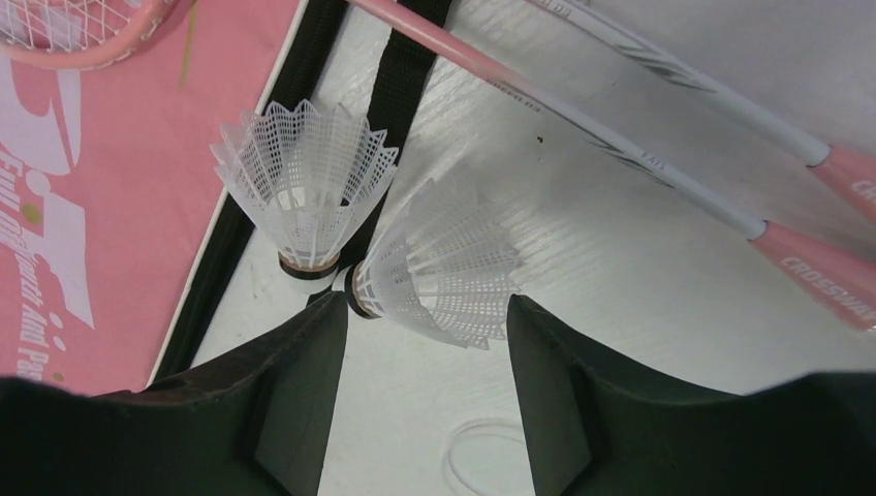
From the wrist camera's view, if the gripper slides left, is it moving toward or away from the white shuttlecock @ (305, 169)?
toward
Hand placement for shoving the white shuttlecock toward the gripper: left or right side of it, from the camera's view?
left
